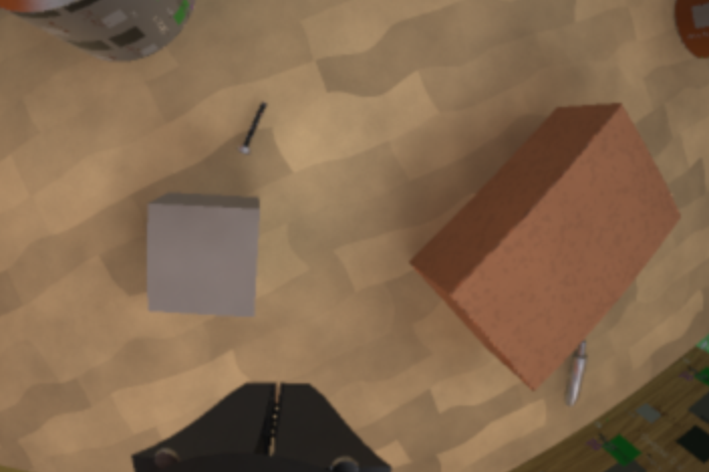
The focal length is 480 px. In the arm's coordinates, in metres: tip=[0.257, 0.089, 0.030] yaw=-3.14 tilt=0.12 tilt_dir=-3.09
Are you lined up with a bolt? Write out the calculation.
Bolt: pixel (252, 130)
Going straight down, the gripper lands at: (268, 296)
Error right in the image ≈ -0.008 m
Error up in the image ≈ 0.088 m
Image right, in the arm's axes = (cos(yaw), sin(yaw)) = (cos(-3.14), sin(-3.14)) = (-1.000, -0.002)
Image up, in the arm's axes = (-sin(yaw), cos(yaw)) = (0.002, -1.000)
Move = error right * image right + error up * image up = -0.008 * (-1.000, -0.002) + 0.088 * (0.002, -1.000) = (0.008, -0.088) m
Goal = tip + move = (0.257, 0.089) + (0.008, -0.088) = (0.265, 0.001) m
Length of the move = sqrt(0.008^2 + (-0.088)^2) = 0.088 m
Lined up (within 0.02 m)? 0.088 >= 0.02, so no
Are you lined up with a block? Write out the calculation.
Block: pixel (202, 255)
Going straight down, the gripper lands at: (268, 296)
Error right in the image ≈ -0.029 m
Error up in the image ≈ 0.034 m
Image right, in the arm's axes = (cos(yaw), sin(yaw)) = (cos(-3.14), sin(-3.14)) = (-1.000, -0.002)
Image up, in the arm's axes = (-sin(yaw), cos(yaw)) = (0.002, -1.000)
Move = error right * image right + error up * image up = -0.029 * (-1.000, -0.002) + 0.034 * (0.002, -1.000) = (0.029, -0.034) m
Goal = tip + move = (0.257, 0.089) + (0.029, -0.034) = (0.286, 0.055) m
Length of the move = sqrt(0.029^2 + (-0.034)^2) = 0.045 m
Lined up (within 0.02 m)? 0.045 >= 0.02, so no
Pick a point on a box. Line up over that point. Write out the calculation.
Box: pixel (552, 239)
Going straight down, the gripper lands at: (268, 296)
Error right in the image ≈ 0.128 m
Error up in the image ≈ 0.043 m
Image right, in the arm's axes = (cos(yaw), sin(yaw)) = (cos(-3.14), sin(-3.14)) = (-1.000, -0.002)
Image up, in the arm's axes = (-sin(yaw), cos(yaw)) = (0.002, -1.000)
Move = error right * image right + error up * image up = 0.128 * (-1.000, -0.002) + 0.043 * (0.002, -1.000) = (-0.128, -0.043) m
Goal = tip + move = (0.257, 0.089) + (-0.128, -0.043) = (0.129, 0.046) m
Length of the move = sqrt((-0.128)^2 + (-0.043)^2) = 0.135 m
Lined up already (within 0.02 m)? 0.135 >= 0.02, so no
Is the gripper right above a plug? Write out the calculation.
Plug: pixel (577, 376)
Going straight down, the gripper lands at: (268, 296)
Error right in the image ≈ 0.204 m
Error up in the image ≈ -0.061 m
Image right, in the arm's axes = (cos(yaw), sin(yaw)) = (cos(-3.14), sin(-3.14)) = (-1.000, -0.002)
Image up, in the arm's axes = (-sin(yaw), cos(yaw)) = (0.002, -1.000)
Move = error right * image right + error up * image up = 0.204 * (-1.000, -0.002) + (-0.061) * (0.002, -1.000) = (-0.204, 0.061) m
Goal = tip + move = (0.257, 0.089) + (-0.204, 0.061) = (0.053, 0.150) m
Length of the move = sqrt((-0.204)^2 + 0.061^2) = 0.213 m
Lined up (within 0.02 m)? 0.213 >= 0.02, so no
